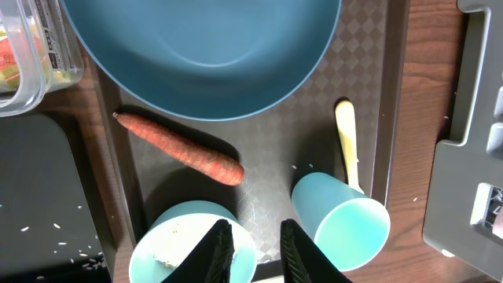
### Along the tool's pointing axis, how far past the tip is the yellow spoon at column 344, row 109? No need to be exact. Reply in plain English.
19 centimeters more.

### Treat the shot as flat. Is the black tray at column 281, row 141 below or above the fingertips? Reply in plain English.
The black tray at column 281, row 141 appears above the fingertips in the shot.

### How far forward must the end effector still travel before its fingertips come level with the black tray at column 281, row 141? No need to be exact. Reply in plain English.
18 centimeters more.

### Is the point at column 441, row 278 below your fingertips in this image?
Yes.

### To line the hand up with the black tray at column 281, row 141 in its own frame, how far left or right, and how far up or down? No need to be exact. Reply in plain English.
Move 3 centimeters to the right and 5 centimeters down.

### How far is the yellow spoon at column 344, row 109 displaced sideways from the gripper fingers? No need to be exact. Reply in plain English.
Should be 10 centimeters to the right.

